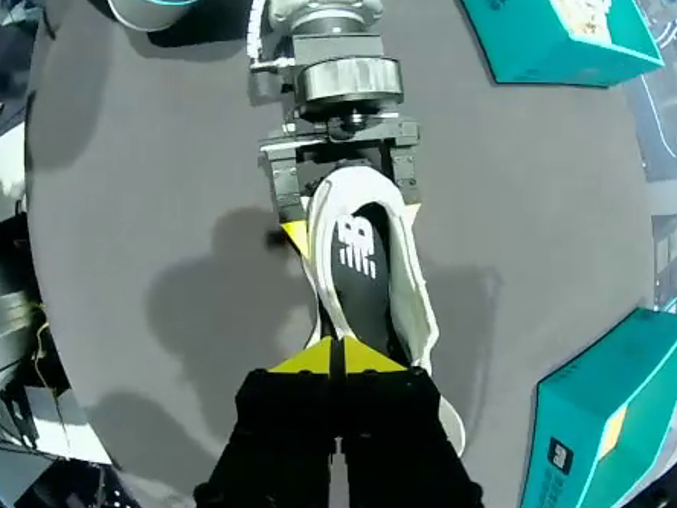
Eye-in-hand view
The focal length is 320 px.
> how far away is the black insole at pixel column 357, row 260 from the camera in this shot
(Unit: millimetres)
281 millimetres from the camera.
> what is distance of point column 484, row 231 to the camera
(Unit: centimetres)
Looks like 34.3 centimetres.
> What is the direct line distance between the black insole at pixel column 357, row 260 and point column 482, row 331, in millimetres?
I get 193 millimetres.
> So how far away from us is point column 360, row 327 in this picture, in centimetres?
I'd say 28.9 centimetres.
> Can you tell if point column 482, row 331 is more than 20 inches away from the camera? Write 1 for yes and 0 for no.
0
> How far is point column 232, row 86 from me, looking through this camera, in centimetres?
About 29.2 centimetres.
